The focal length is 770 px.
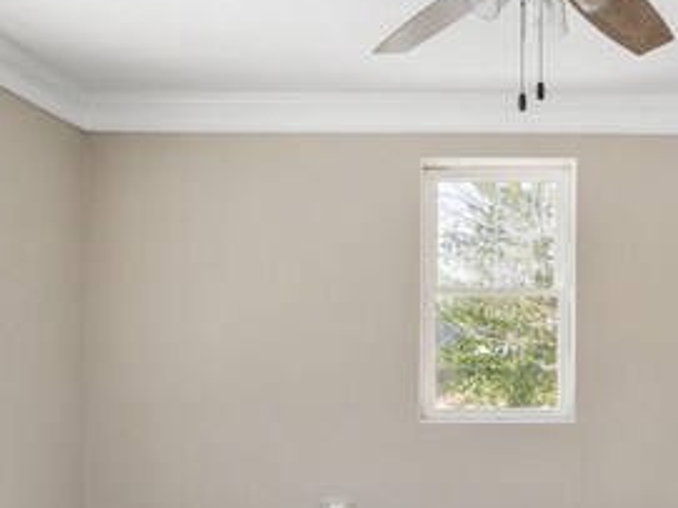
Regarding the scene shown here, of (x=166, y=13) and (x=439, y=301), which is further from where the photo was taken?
(x=439, y=301)

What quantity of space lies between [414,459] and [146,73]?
217 cm

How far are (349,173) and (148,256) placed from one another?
1070 millimetres

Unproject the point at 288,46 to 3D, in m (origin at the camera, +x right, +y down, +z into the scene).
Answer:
(-0.17, -0.82, 3.30)

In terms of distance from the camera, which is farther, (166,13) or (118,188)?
(118,188)

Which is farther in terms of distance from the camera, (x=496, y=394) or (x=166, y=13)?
(x=496, y=394)

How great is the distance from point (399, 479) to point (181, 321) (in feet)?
4.36

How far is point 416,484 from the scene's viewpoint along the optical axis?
3714 mm

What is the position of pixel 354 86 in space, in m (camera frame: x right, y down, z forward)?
(0.09, -0.77, 3.74)

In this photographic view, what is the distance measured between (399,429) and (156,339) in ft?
4.20

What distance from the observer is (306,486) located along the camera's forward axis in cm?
380

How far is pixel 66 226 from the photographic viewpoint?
13.1ft

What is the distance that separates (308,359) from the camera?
3.88 meters

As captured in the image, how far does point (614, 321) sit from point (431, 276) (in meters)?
0.94

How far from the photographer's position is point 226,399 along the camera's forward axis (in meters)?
3.92

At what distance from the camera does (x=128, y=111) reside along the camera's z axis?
13.5 feet

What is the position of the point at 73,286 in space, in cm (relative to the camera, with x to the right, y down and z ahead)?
(-124, 18, 401)

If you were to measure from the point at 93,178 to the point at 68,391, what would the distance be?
3.45ft

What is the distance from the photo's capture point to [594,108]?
3.70 m

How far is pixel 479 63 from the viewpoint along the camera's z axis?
3.35 metres

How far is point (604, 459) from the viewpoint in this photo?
3.55m
